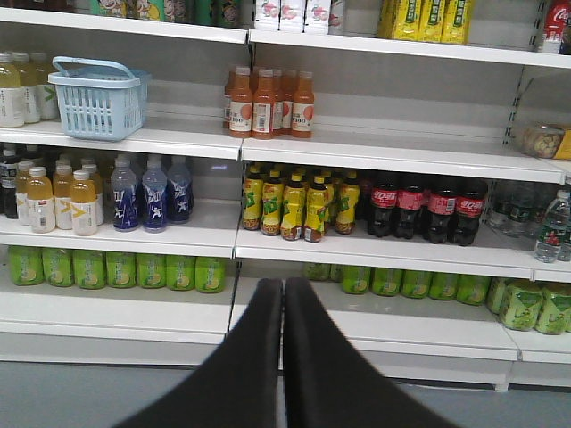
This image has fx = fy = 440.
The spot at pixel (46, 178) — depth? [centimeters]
124.6
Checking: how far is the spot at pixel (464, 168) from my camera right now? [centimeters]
120.9
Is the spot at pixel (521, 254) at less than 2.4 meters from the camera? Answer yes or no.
yes
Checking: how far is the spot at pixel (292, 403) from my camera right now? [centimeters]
8.9
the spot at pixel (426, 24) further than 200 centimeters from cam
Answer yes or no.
no
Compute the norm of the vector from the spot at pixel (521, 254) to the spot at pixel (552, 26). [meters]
0.681
